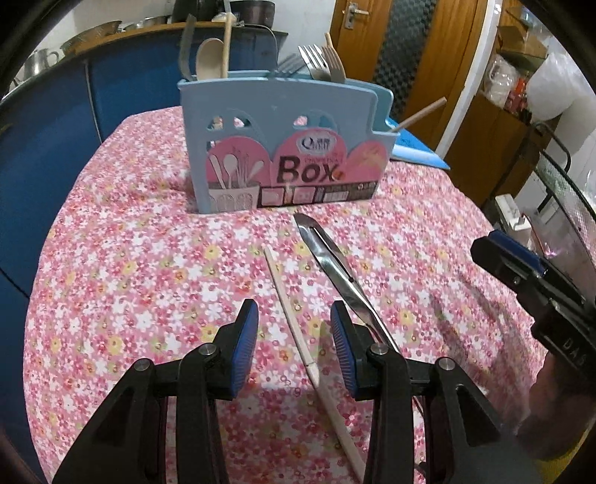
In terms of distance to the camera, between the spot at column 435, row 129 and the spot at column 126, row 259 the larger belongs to the spot at column 435, row 129.
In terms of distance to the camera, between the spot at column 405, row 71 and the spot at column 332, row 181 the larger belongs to the spot at column 405, row 71.
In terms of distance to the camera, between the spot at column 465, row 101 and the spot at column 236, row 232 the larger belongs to the spot at column 465, row 101.
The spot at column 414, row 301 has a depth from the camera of 6.2 in.
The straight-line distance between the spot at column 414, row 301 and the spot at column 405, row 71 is 56.0 in.
